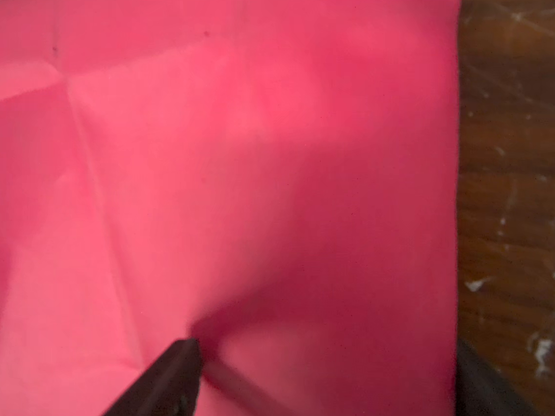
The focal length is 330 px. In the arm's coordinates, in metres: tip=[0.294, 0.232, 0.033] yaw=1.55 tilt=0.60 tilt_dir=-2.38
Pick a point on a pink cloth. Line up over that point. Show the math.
Pink cloth: pixel (226, 104)
Going straight down, the gripper lands at: (313, 361)
Error right in the image ≈ -0.019 m
Error up in the image ≈ 0.068 m
Image right, in the arm's axes = (cos(yaw), sin(yaw)) = (cos(1.55), sin(1.55)) = (0.021, 1.000)
Image up, in the arm's axes = (-sin(yaw), cos(yaw)) = (-1.000, 0.021)
Move = error right × image right + error up × image up = -0.019 × (0.021, 1.000) + 0.068 × (-1.000, 0.021) = (-0.068, -0.018) m
Target = tip + move = (0.294, 0.232) + (-0.068, -0.018) = (0.226, 0.214) m
Distance to move = √((-0.068)² + (-0.018)²) = 0.070 m
Lined up before the move (within 0.02 m)? 0.070 ≥ 0.02, so no
